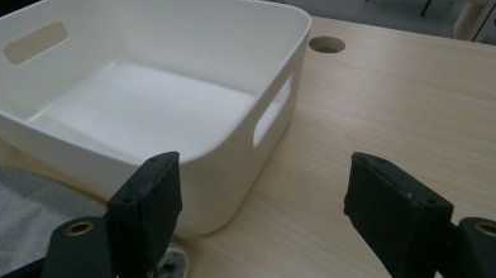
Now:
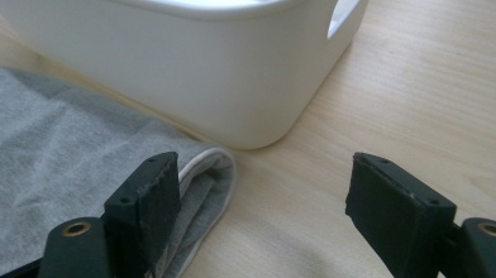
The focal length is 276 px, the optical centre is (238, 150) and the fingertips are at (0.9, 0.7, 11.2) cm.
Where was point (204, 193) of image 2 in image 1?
out of view
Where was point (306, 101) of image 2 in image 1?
[250, 184]
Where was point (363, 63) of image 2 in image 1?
[298, 142]
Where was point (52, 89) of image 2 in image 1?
[27, 187]
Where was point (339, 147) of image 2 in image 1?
[278, 224]
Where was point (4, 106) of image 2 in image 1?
out of view
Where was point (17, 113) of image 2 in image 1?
out of view
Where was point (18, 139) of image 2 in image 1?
out of view
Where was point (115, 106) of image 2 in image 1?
[85, 205]
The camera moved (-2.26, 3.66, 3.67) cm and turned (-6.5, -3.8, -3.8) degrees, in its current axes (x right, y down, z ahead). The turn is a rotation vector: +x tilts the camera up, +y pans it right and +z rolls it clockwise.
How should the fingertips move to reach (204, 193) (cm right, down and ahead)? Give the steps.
In image 1: out of view, so can't triangulate
Estimated depth: about 13.4 cm
Right of the camera = (x - centre x) * depth / focal length = (204 - 238) * 13.4 / 276 = -1.7 cm
Down from the camera = (y - centre y) * depth / focal length = (193 - 150) * 13.4 / 276 = 2.1 cm
Offset = (right, down, depth) - fingertips = (-1.7, 2.1, 13.4) - (0.9, 0.7, 11.2) = (-2.6, 1.4, 2.2) cm
Between the fingers? no
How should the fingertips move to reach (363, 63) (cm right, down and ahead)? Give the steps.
In image 1: (298, 142)
Lens distortion: small
Without the rotation = (298, 142) rotated by (6.5, 3.8, 3.8) degrees = (320, 115)
Parallax in y = 115 - 63 = 52 px
Pixels from centre = 115 - 150 = -35 px
Depth = (focal length * move down - pixels from centre * move ahead) / parallax = (276 * 3.66 - (-35) * 3.67) / 52 = (1010.16 - (-128.45)) / 52 = 1138.61 / 52 = 21.9 cm
Right of the camera = (x - centre x) * depth / focal length = (363 - 238) * 21.9 / 276 = 9.9 cm
Down from the camera = (y - centre y) * depth / focal length = (63 - 150) * 21.9 / 276 = -6.9 cm
Offset = (right, down, depth) - fingertips = (9.9, -6.9, 21.9) - (0.9, 0.7, 11.2) = (9.0, -7.6, 10.7) cm
Between the fingers? no
